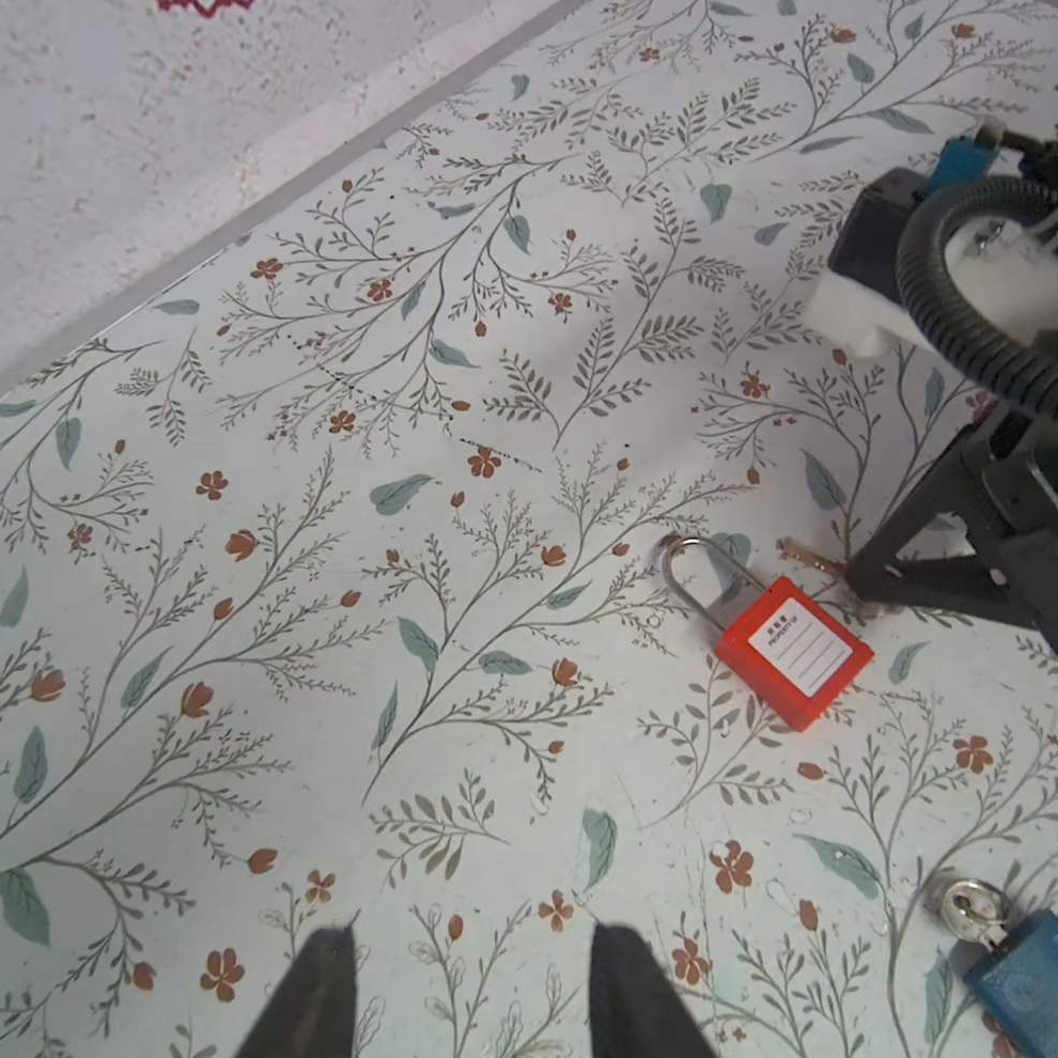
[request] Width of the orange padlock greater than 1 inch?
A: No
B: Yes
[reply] B: Yes
